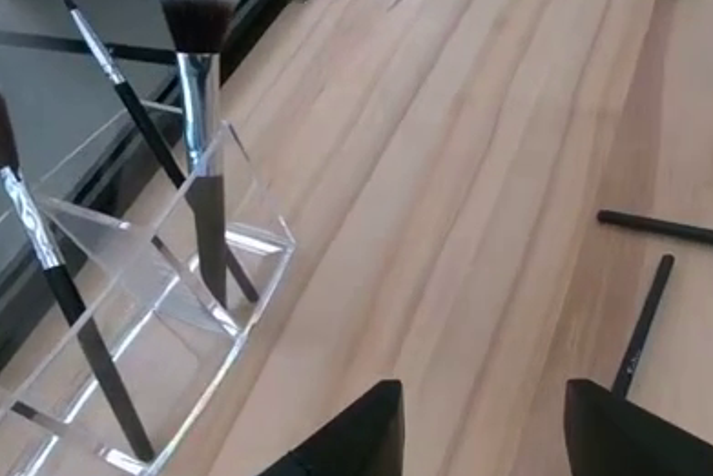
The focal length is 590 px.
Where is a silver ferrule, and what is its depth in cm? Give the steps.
Pixel: (26, 210)
Edges: (6, 166), (54, 267)
Size in the image = √((54 − 6)² + (267 − 166)²) = 112 px
Real size ≈ 4.0 cm
Distance = focal length × real size ÷ size in the image = 590 × 4.0 ÷ 112 = 21.1 cm
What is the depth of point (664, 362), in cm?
23.2
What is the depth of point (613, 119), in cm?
30.6
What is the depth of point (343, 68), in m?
0.365
